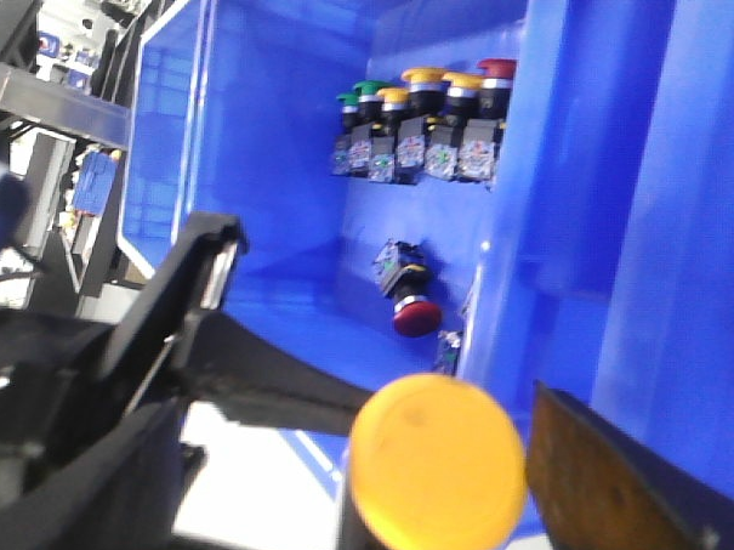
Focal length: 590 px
Prompt: Is the blue plastic box seen at (552, 230) to your left, gripper-wise? Yes or no?
Response: No.

Prompt: Check whether the yellow button seen at (436, 458) lies right of the TCP. Yes or no?
Response: Yes.

Prompt: Along the approach direction, how far must the gripper still advance to reach the blue plastic box seen at (552, 230)? I need it in centimetres. No need to be exact.
Response: 9 cm.

